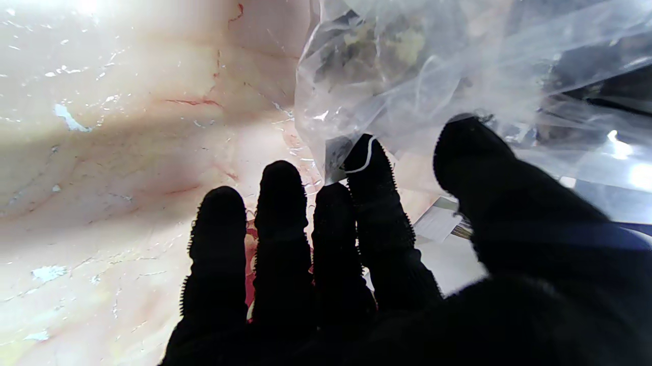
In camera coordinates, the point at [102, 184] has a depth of 17.5cm.
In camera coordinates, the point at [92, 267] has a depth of 18.8cm.
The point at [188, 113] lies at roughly 20.0cm from the camera.
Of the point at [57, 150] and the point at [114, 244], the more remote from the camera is the point at [114, 244].
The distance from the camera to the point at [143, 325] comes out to 23.2cm.
